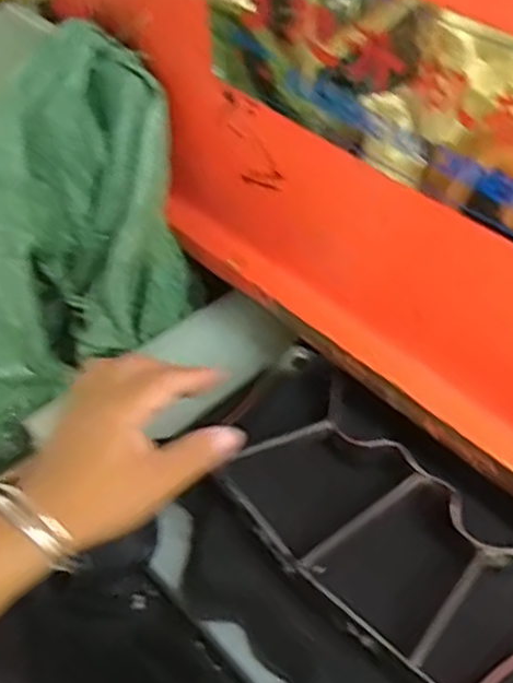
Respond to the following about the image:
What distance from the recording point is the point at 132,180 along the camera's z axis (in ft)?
1.950

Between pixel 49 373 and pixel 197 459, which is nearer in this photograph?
pixel 197 459

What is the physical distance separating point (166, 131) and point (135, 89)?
38 millimetres

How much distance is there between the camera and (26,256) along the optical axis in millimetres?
589

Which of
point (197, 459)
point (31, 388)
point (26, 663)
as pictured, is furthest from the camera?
point (31, 388)

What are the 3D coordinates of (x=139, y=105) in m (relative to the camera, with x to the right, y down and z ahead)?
(-0.086, -0.175, 0.566)

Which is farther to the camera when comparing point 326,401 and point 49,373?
point 49,373

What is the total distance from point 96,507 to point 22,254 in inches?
9.77

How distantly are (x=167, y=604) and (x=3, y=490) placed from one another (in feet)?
0.582

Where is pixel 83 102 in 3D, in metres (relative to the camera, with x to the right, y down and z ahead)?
(-0.132, -0.184, 0.589)

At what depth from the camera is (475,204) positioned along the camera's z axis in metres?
0.623

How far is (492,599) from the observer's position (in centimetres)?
47.0

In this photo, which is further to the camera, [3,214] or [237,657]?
[3,214]

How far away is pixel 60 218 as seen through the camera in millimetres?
632

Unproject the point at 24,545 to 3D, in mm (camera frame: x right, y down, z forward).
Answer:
(-117, 104, 384)

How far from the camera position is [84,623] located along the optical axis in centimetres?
53.1

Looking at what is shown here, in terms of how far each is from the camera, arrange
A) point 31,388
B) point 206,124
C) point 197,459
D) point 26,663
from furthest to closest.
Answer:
point 31,388
point 206,124
point 26,663
point 197,459

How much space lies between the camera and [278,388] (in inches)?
22.15

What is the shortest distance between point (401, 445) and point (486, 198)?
237mm

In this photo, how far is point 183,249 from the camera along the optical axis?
0.655 metres

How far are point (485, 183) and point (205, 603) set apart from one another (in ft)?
1.299

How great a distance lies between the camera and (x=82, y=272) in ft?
2.059

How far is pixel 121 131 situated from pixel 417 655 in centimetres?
42.5
